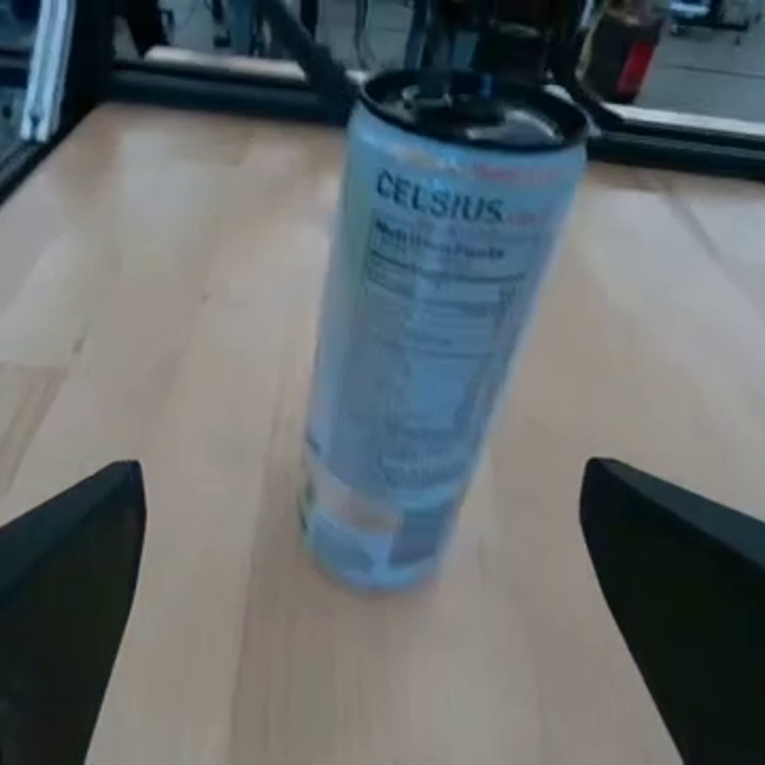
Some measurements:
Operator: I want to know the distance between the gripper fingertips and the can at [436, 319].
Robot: Approximately 72 millimeters.
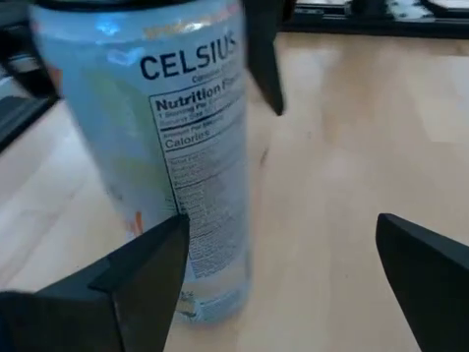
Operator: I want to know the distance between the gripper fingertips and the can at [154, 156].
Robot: Approximately 48 millimeters.
